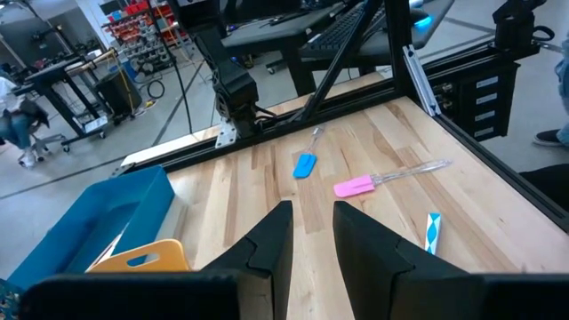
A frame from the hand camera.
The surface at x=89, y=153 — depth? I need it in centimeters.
346.9 cm
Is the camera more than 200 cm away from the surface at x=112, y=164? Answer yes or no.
yes
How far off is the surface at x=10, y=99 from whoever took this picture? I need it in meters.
3.284 m
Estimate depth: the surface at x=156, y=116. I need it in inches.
148.8 in
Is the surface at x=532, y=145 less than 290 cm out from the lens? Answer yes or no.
yes
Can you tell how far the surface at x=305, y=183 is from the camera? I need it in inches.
19.6 in
